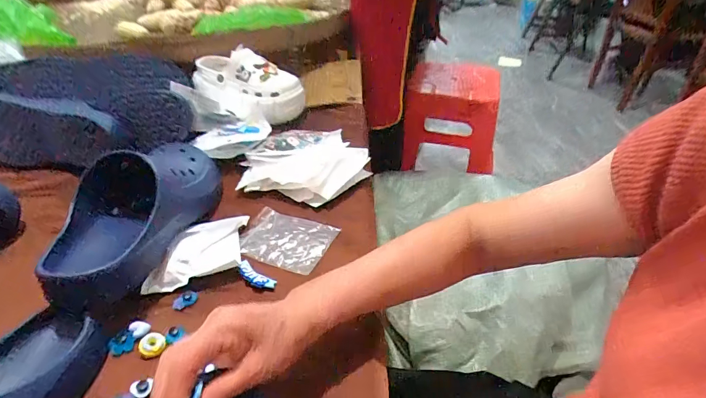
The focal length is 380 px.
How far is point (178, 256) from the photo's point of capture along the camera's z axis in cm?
45.4

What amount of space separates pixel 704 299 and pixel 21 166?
89.3 cm

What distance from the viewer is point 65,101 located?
0.63 m

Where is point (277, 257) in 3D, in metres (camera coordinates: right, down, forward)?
(-0.095, 0.073, 0.477)

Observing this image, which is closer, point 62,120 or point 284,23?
point 62,120

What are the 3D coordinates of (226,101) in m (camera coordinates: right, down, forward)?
(-0.256, -0.198, 0.768)

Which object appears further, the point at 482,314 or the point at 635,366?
the point at 482,314

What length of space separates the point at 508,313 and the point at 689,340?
0.55 m

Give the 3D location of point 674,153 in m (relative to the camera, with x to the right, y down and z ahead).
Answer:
(0.193, -0.027, 0.228)

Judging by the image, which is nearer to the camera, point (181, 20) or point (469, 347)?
point (469, 347)

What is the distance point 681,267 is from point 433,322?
1.698ft

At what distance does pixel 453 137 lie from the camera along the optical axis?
175.6cm

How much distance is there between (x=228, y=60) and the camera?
726 mm

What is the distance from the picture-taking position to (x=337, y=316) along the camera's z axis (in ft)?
1.12

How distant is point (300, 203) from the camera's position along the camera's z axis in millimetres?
556

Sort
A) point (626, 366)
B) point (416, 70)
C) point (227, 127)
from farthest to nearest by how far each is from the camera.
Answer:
point (416, 70)
point (227, 127)
point (626, 366)

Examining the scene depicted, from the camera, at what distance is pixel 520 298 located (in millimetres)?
735

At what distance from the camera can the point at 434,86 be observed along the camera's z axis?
1384 millimetres

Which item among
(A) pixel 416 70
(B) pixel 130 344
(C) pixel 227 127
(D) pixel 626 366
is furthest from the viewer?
(A) pixel 416 70

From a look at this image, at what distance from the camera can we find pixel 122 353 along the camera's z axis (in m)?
0.38

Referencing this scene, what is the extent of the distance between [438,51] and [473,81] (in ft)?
3.36

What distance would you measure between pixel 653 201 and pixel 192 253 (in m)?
0.45

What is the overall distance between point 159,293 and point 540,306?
67.8 centimetres
